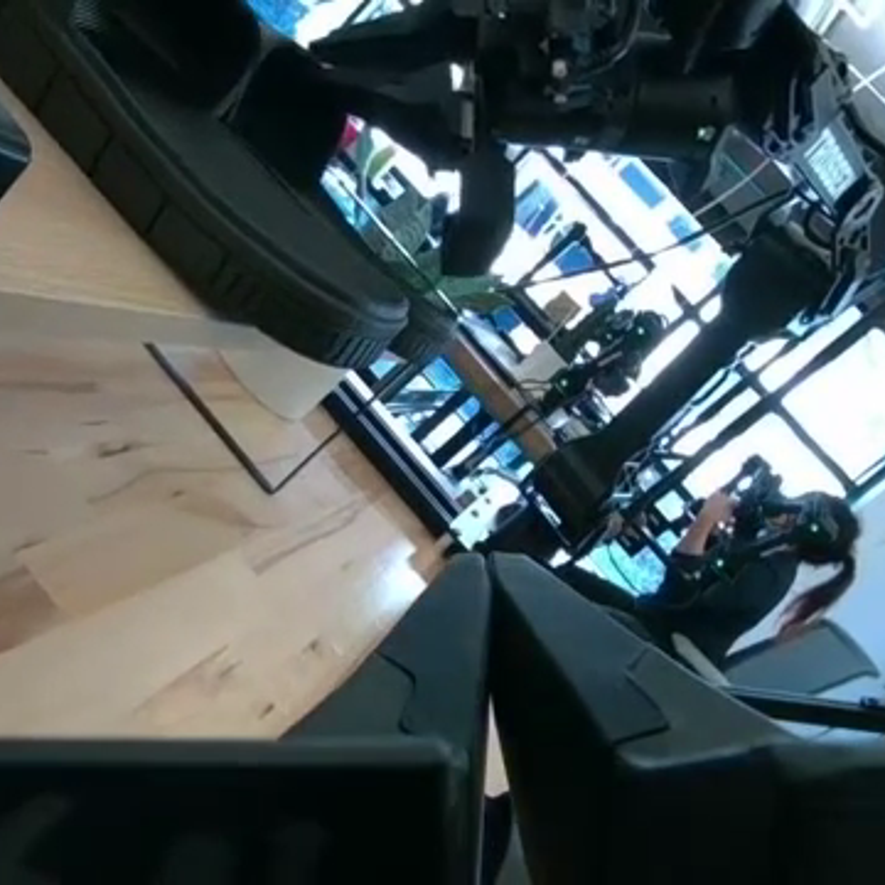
[request] In which lateral direction, left or right, does the textured footbed at pixel x=244, y=234 sit relative to the gripper?
[reply] left
[request] remaining TCP advance to the textured footbed at pixel x=244, y=234 in centimeters? Leave out the unit.
[reply] 14
